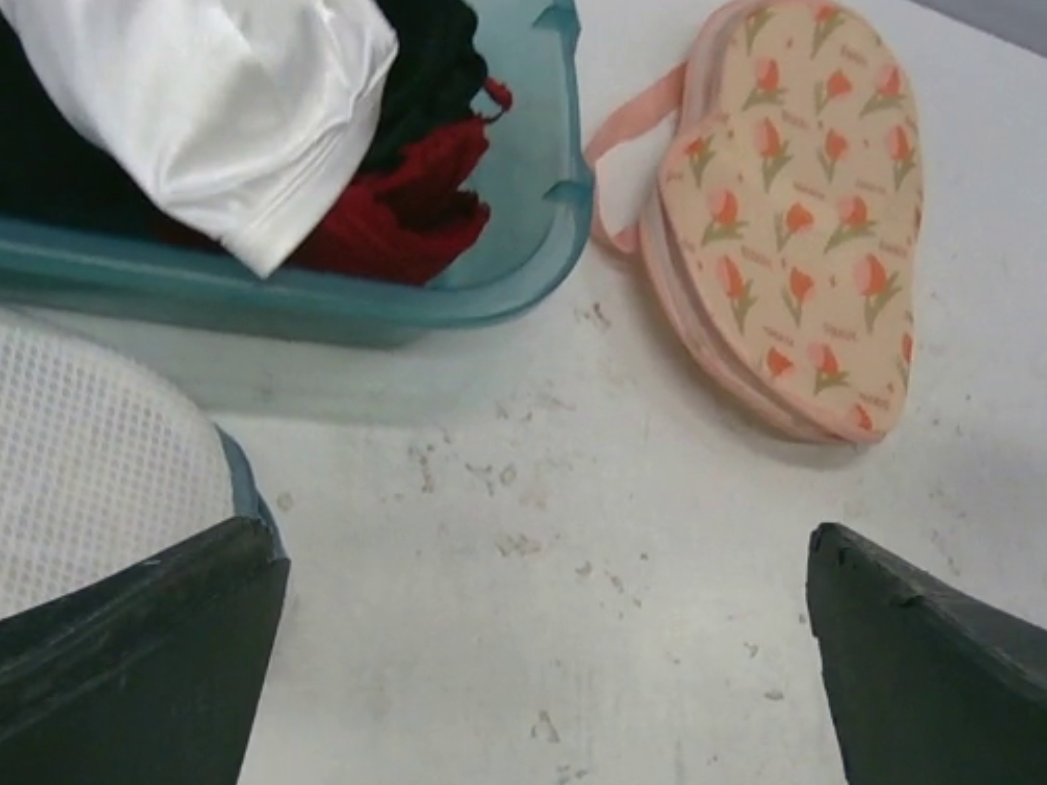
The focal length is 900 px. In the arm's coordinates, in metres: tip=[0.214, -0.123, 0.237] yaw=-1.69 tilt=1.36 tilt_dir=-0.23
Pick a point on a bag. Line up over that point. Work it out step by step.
Bag: pixel (773, 238)
Where the gripper would land: (288, 718)
Error right in the picture ≈ 0.226 m
Error up in the picture ≈ 0.275 m
Picture right, in the arm's axes = (cos(yaw), sin(yaw)) = (cos(-1.69), sin(-1.69)) = (-0.119, -0.993)
Picture up, in the arm's axes = (-sin(yaw), cos(yaw)) = (0.993, -0.119)
Move = error right × picture right + error up × picture up = 0.226 × (-0.119, -0.993) + 0.275 × (0.993, -0.119) = (0.246, -0.257) m
Target = tip + move = (0.214, -0.123) + (0.246, -0.257) = (0.460, -0.380) m
Distance to move = √(0.246² + (-0.257)²) = 0.356 m
Already lined up (within 0.02 m)? 0.356 ≥ 0.02, so no
